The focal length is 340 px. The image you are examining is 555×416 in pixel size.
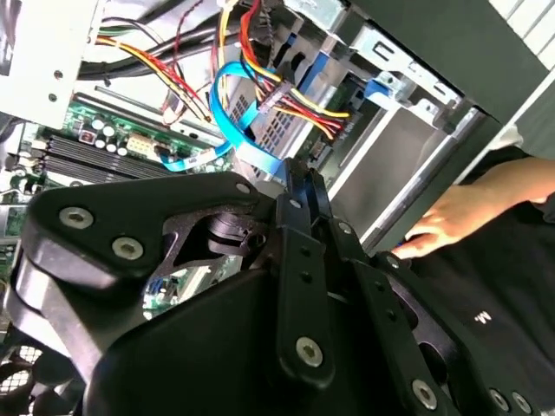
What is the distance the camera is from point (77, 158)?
295 millimetres

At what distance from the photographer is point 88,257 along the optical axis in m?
0.07

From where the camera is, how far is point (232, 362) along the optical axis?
0.211 ft

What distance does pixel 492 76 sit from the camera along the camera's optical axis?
183 mm

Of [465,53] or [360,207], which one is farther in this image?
[360,207]

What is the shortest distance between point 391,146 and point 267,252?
205 mm

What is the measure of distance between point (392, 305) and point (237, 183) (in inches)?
2.35

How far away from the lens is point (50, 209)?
69mm

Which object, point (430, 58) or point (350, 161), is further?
point (350, 161)

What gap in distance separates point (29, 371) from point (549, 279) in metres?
0.73

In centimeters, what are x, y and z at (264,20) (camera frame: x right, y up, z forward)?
(-0.8, 12.6, 23.0)

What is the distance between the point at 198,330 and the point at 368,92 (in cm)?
15.7

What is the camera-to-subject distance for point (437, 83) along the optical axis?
0.593ft

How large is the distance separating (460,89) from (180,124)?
23.2 cm

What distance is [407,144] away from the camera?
256mm

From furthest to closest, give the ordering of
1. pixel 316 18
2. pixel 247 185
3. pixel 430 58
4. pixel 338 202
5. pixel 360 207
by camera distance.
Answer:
pixel 338 202 → pixel 360 207 → pixel 430 58 → pixel 316 18 → pixel 247 185

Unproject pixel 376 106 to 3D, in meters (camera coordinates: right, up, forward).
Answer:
(0.058, 0.058, 0.197)

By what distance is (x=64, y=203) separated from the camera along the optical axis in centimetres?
7.2

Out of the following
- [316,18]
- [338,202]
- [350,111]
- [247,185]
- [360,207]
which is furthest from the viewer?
[338,202]

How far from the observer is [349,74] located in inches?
7.42

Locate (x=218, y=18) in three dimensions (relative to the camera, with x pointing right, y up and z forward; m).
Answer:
(-0.038, 0.121, 0.220)

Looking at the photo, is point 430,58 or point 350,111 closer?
point 430,58

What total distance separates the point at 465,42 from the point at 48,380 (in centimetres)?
40.3
